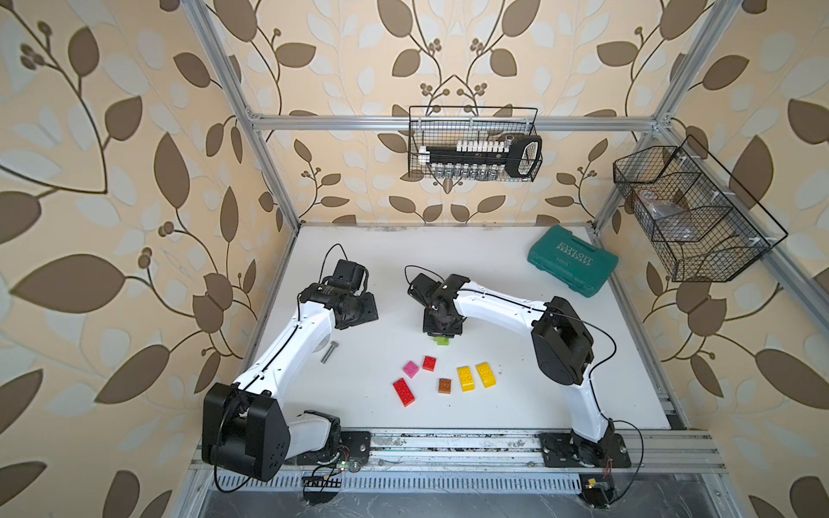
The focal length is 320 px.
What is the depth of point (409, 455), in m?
0.75
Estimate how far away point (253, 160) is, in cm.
100.7
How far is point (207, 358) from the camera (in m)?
0.80
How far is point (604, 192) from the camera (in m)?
1.15
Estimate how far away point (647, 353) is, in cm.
94.8
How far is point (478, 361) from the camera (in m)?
0.90
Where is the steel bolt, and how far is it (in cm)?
(333, 344), 91.5 cm
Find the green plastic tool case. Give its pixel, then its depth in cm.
(575, 263), 105.1 cm
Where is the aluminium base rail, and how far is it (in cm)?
(402, 461), 74.3 cm
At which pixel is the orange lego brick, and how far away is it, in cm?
(444, 385), 83.5 cm
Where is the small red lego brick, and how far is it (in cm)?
(428, 363), 87.1 cm
